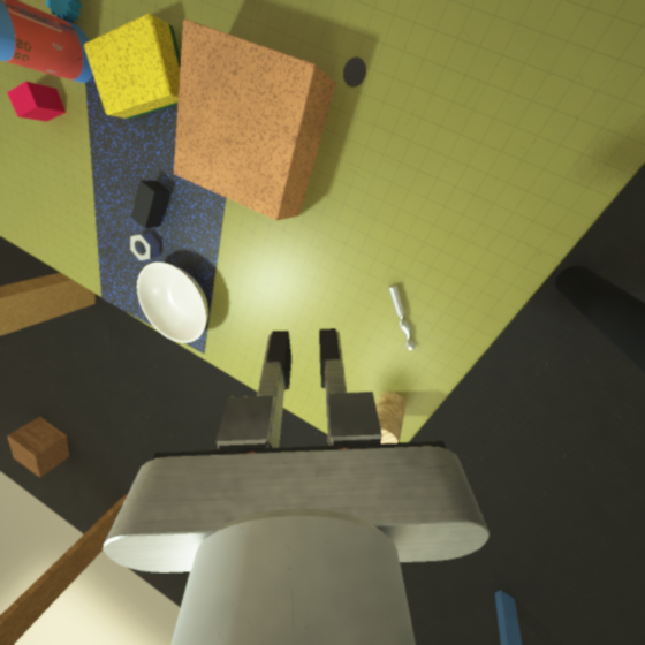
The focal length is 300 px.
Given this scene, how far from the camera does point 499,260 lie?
33.4 cm

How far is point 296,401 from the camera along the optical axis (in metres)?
0.527

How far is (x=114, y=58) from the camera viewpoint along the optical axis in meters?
0.362

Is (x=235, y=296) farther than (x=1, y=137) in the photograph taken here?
No

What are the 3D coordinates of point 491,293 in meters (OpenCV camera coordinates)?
(0.195, -0.034, 0.349)

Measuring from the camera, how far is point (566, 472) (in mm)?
1133

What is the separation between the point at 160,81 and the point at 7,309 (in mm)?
1576

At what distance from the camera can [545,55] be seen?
261 mm

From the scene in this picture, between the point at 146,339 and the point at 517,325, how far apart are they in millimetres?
1783

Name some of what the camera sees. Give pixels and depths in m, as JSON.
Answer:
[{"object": "nut", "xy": [150, 244], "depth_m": 0.479}, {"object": "sponge", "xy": [136, 67], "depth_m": 0.357}, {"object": "box", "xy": [249, 120], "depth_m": 0.307}, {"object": "coin", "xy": [354, 71], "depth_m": 0.311}, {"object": "bowl", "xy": [173, 302], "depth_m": 0.531}, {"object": "cylinder", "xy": [391, 416], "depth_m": 0.404}]

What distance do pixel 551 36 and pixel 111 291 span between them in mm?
712

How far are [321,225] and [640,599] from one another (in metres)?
1.998

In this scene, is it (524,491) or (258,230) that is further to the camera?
(524,491)

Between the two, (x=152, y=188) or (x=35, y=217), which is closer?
(x=152, y=188)

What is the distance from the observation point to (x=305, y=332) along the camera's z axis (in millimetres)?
463

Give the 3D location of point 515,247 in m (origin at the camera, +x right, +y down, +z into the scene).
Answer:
(0.207, -0.081, 0.323)

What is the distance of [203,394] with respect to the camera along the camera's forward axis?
1720 millimetres

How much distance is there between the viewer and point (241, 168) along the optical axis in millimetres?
331
